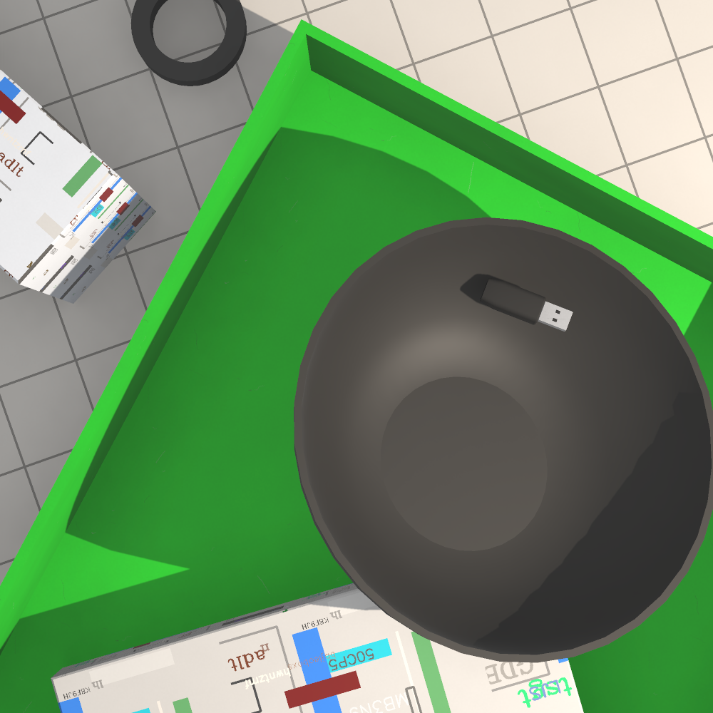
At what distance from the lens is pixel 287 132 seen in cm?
119.6

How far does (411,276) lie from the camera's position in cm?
112.4

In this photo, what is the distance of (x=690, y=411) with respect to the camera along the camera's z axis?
3.714 feet

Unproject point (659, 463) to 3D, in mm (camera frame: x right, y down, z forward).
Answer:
(122, 43, 1141)

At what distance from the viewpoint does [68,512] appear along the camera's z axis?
3.779 feet

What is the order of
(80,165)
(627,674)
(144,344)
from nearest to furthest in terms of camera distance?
(80,165) → (144,344) → (627,674)

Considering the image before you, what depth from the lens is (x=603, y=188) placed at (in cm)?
107.8

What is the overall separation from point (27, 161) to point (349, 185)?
0.732 feet

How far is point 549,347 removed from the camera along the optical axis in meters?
1.156

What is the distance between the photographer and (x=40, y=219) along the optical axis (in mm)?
1003

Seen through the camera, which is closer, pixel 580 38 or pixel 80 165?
pixel 80 165

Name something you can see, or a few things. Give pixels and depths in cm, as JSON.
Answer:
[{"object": "bowl", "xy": [505, 442], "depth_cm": 115.0}]

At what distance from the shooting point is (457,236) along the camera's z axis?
43.93 inches

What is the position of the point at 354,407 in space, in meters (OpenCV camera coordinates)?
(-0.001, 0.020, 1.127)

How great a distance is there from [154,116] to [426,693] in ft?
0.882

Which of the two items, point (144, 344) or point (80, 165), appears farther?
point (144, 344)

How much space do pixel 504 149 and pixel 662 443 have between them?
0.137 m

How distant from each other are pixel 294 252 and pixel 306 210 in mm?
18
